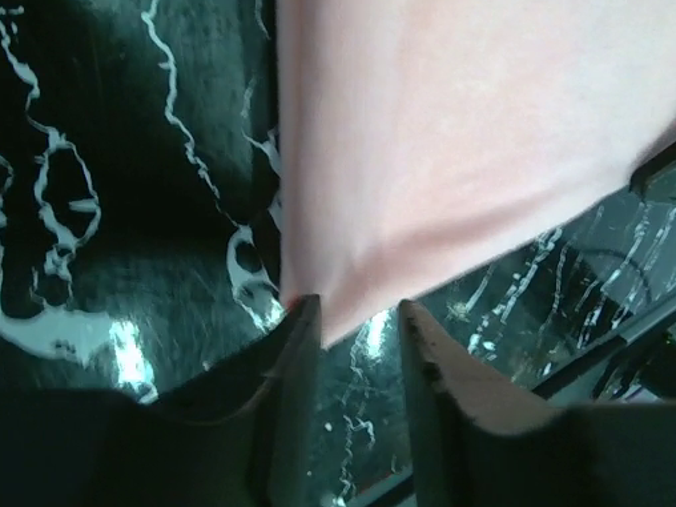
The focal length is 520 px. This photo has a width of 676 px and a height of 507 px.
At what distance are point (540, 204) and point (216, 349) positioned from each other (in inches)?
5.55

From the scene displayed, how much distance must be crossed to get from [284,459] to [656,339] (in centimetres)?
57.9

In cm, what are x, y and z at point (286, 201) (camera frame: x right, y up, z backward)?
(-1.4, 1.4, -14.2)

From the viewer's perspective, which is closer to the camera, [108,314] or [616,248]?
[108,314]

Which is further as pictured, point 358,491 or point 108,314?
point 358,491

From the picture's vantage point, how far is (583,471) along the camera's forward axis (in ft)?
0.104

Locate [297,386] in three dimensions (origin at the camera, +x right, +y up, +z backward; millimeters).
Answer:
(-8, -25, -99)

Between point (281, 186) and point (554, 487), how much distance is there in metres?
0.116

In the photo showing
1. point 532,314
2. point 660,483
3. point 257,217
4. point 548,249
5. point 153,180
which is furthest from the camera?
point 532,314

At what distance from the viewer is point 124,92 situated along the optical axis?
0.106 m

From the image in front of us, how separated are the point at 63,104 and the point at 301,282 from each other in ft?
0.255

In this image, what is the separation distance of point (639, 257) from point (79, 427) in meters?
0.426

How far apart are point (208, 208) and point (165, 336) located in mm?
40

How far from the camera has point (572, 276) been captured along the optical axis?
12.43 inches

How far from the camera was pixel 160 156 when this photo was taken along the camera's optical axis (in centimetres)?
11.8

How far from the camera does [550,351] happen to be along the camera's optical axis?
1.203 ft

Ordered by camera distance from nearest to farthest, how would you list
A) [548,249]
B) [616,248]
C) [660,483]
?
[660,483]
[548,249]
[616,248]

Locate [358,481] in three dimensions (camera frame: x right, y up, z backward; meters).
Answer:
(0.011, -0.121, -0.278)

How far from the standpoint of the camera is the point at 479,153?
0.168 m

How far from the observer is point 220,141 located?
0.410 feet

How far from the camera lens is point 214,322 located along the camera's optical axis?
0.507ft

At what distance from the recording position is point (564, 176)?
213mm

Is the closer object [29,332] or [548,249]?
[29,332]
